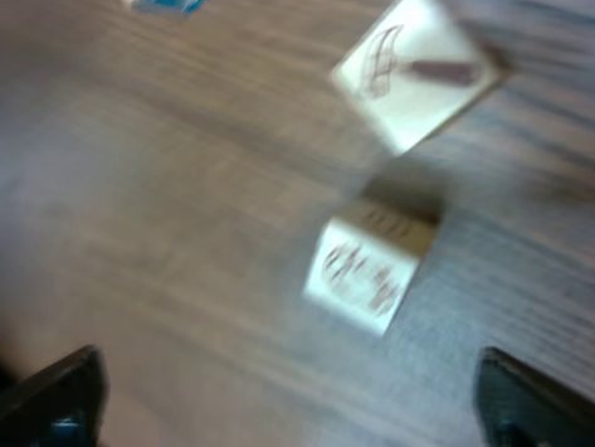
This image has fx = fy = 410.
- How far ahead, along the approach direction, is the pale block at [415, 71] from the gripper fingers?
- approximately 3.6 centimetres
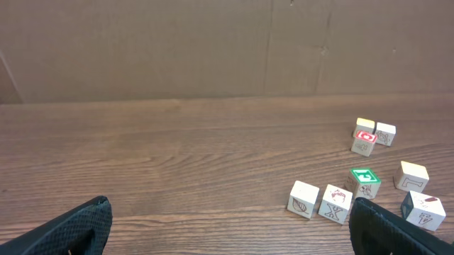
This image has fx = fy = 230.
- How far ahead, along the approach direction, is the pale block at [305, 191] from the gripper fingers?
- approximately 15.2 centimetres
